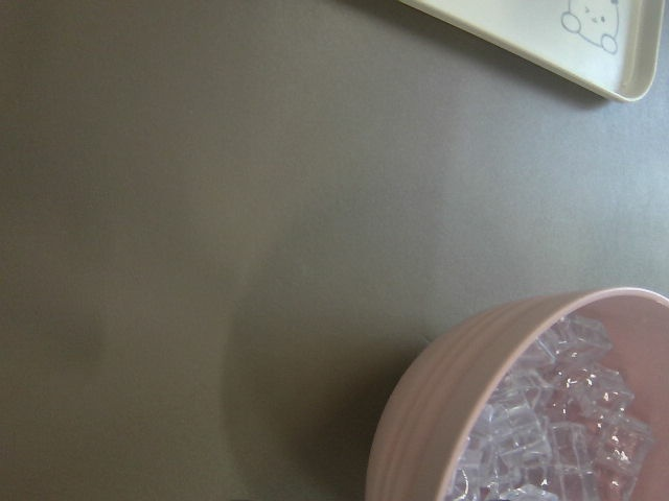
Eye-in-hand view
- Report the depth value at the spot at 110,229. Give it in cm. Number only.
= 20.2
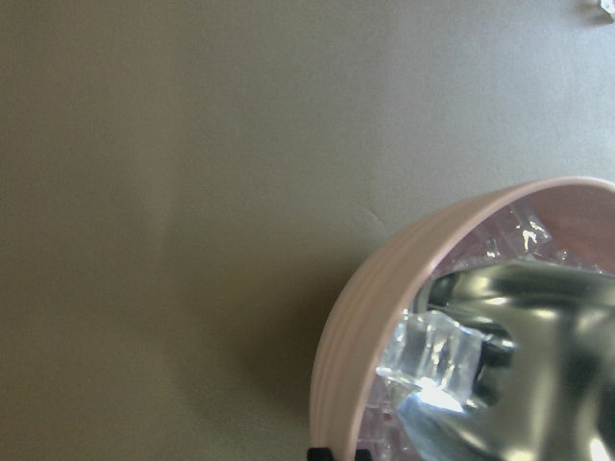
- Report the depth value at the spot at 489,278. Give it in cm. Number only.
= 20.0
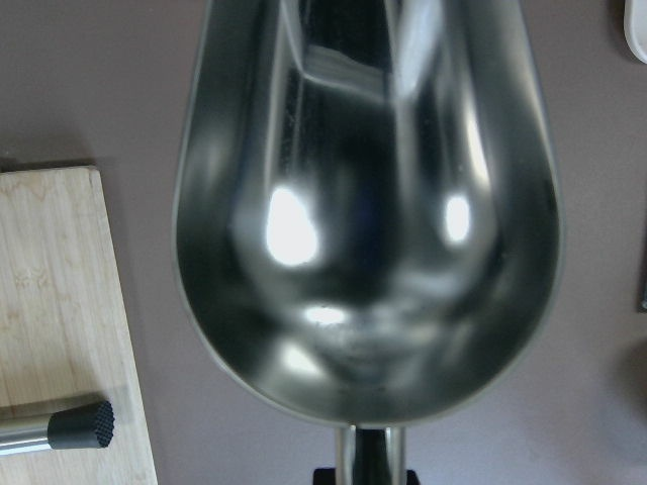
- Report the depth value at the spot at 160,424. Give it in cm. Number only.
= 37.0
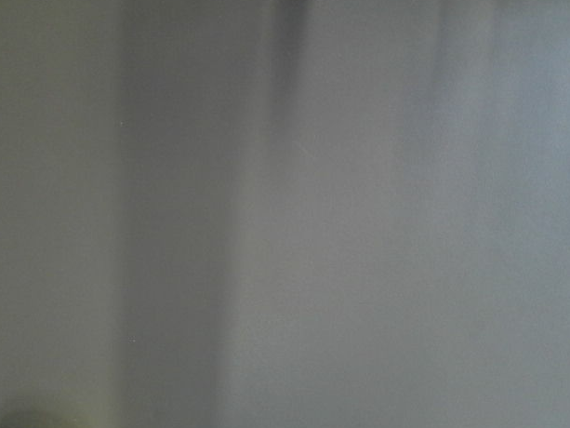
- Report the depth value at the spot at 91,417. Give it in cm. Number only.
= 36.7
